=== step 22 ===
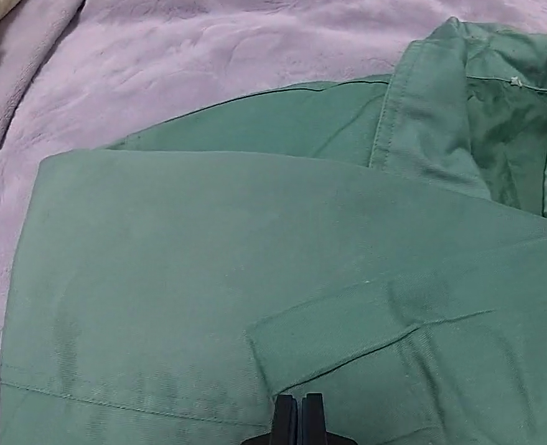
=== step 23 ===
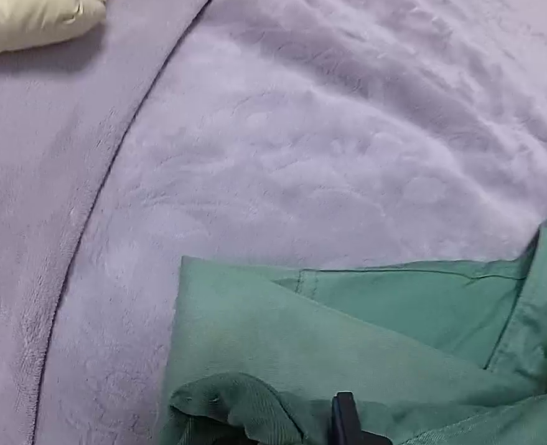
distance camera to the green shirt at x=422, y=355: 17.0 centimeters.
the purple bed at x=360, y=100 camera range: 23.7 centimeters.
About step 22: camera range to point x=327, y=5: 23.4 centimeters.
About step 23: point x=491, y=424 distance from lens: 15.1 centimeters.
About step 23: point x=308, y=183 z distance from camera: 20.3 centimeters.
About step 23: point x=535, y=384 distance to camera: 17.8 centimeters.
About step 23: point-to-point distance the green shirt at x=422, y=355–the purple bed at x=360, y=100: 16.2 centimeters.
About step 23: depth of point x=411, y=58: 26.8 centimeters.
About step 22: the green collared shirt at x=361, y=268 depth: 14.9 centimeters.
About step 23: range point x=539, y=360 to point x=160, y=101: 27.8 centimeters.
